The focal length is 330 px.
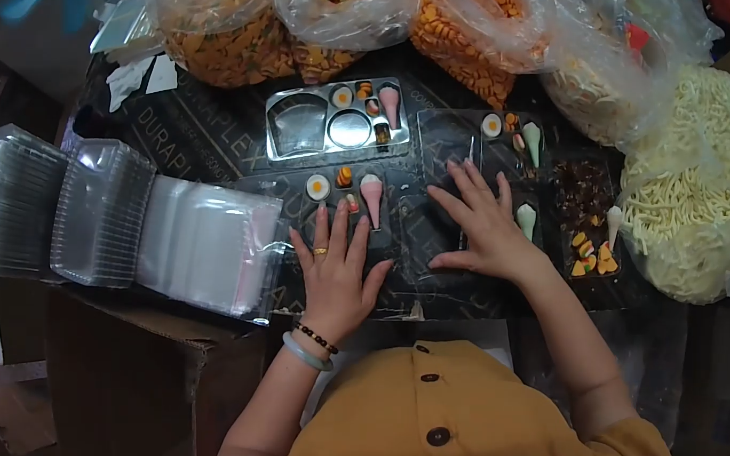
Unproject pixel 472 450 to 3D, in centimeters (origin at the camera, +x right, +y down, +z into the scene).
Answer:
(8.5, 17.4, 20.4)

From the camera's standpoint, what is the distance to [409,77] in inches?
18.43

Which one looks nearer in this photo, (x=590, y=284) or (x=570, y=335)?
(x=570, y=335)

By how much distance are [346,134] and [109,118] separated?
0.456m

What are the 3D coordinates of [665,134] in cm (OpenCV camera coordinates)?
(47.9, -15.2, 34.1)

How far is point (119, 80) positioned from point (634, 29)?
3.051 ft

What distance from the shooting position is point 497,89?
435 mm

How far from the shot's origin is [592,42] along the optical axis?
0.911 feet

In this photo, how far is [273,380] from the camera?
339mm

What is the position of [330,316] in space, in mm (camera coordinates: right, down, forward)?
(-39, 100, 359)

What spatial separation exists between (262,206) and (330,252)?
12.6cm

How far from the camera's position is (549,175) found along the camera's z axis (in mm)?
429

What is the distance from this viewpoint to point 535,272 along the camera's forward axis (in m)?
0.331

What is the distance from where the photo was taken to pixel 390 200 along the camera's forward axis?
0.429 m

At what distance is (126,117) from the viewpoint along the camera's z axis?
0.465 meters

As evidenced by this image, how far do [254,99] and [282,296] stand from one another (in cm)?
30.1

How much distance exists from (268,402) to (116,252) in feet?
0.978

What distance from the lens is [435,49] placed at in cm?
41.2

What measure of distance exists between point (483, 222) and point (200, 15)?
0.438 m

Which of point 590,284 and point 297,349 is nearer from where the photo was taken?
point 297,349

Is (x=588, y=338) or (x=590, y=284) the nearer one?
(x=588, y=338)
